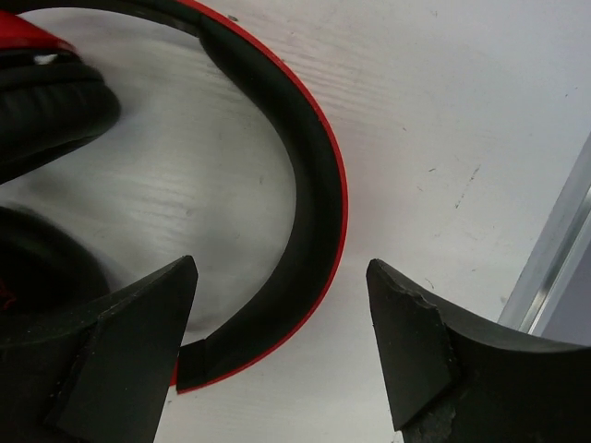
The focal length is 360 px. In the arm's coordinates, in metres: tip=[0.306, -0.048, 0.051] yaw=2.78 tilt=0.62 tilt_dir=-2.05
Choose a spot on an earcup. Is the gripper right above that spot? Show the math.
Earcup: pixel (56, 106)
Spot straight below the gripper: (277, 237)
Error right in the picture: about -0.071 m
Error up in the picture: about 0.062 m
Picture right, in the arm's axes = (cos(yaw), sin(yaw)) = (cos(2.78), sin(2.78)) = (-0.935, 0.354)
Picture up, in the arm's axes = (-sin(yaw), cos(yaw)) = (-0.354, -0.935)
Move = error right * picture right + error up * picture up = -0.071 * (-0.935, 0.354) + 0.062 * (-0.354, -0.935) = (0.044, -0.083) m
Goal = tip + move = (0.306, -0.048) + (0.044, -0.083) = (0.350, -0.131) m
Distance to move = sqrt(0.044^2 + (-0.083)^2) = 0.094 m
Lined up (within 0.02 m)? 0.094 >= 0.02, so no
